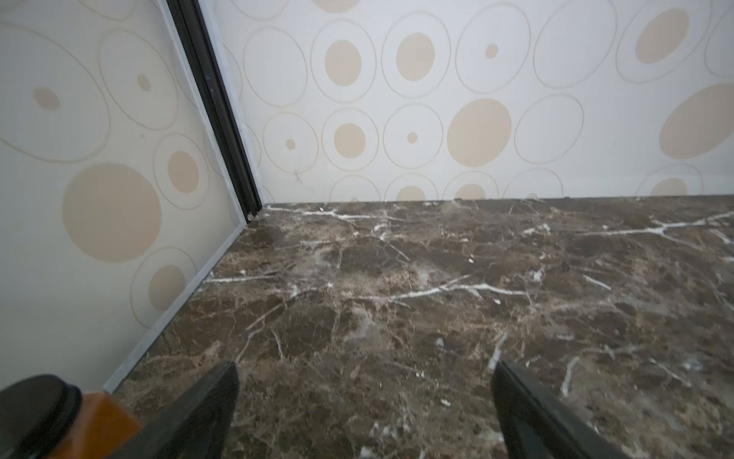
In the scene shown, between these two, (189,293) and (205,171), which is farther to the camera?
(205,171)

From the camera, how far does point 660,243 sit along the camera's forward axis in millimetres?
329

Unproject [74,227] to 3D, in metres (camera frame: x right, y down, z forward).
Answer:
(-0.289, -0.003, 0.255)

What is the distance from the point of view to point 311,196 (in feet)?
1.72

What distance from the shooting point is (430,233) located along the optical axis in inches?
15.04

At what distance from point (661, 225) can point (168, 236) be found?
27.26 inches

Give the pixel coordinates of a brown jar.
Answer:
(39,412)

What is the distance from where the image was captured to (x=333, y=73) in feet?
1.36

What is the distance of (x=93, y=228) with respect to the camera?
0.27 meters

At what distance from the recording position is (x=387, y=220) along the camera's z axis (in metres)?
0.42

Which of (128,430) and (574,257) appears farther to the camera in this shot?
(574,257)

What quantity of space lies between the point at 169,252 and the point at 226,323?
0.531 ft

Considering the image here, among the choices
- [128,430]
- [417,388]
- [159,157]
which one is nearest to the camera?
[128,430]

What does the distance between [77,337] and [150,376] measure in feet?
0.30

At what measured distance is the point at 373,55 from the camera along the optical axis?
1.309 feet

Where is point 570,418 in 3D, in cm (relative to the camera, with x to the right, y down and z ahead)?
(5.5, 4.6, 6.7)

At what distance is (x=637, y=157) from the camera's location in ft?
1.42

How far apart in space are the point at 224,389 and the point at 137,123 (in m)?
0.37
